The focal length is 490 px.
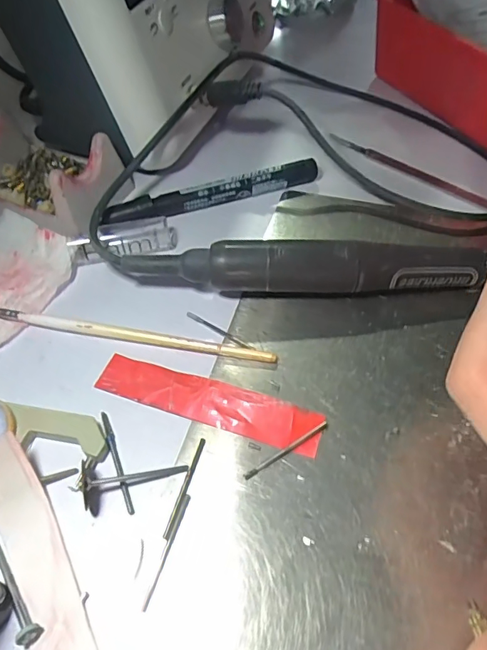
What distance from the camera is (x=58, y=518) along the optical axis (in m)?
0.20

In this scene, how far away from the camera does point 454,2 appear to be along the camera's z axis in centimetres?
36.5

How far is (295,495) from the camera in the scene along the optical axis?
0.656 feet

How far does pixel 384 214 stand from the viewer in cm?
30.8

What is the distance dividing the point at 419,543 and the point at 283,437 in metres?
0.07

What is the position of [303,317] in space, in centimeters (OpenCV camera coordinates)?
(3.2, -0.4, 25.9)

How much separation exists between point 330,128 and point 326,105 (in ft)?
0.12

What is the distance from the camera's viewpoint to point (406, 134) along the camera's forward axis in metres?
0.37

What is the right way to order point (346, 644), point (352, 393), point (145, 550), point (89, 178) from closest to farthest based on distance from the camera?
point (346, 644), point (145, 550), point (352, 393), point (89, 178)

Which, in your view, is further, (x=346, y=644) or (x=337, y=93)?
(x=337, y=93)

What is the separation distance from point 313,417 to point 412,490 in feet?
0.17

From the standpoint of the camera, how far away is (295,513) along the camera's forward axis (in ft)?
0.64

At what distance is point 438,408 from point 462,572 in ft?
0.22

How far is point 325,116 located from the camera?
38.3 cm

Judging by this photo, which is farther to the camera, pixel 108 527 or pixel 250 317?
pixel 250 317

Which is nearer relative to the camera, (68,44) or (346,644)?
(346,644)

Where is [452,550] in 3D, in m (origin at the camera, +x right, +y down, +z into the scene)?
(0.079, 0.086, 0.185)

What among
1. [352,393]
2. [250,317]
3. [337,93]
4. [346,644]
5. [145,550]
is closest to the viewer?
[346,644]

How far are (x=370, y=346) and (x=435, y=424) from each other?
0.159ft

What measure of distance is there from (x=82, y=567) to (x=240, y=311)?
140 mm

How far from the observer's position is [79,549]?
192mm

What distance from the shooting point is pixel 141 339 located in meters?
0.25

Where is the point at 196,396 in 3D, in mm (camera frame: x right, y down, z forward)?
(-22, 34, 228)
